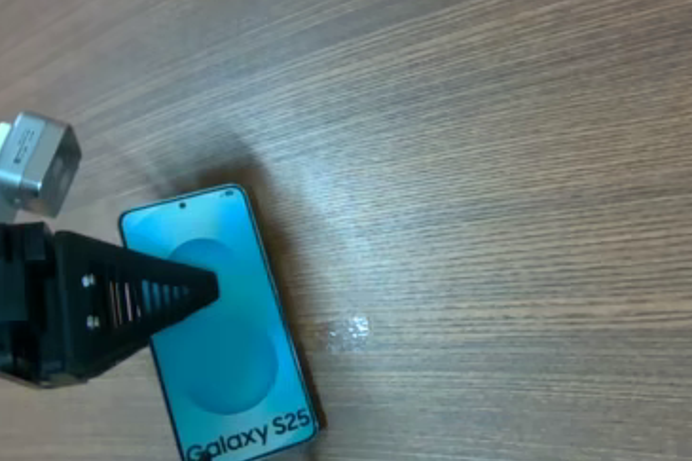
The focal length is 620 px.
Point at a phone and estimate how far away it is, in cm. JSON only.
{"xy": [239, 403], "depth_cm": 31.1}
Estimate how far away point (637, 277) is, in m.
0.246
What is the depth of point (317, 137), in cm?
32.2
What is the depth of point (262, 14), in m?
0.339
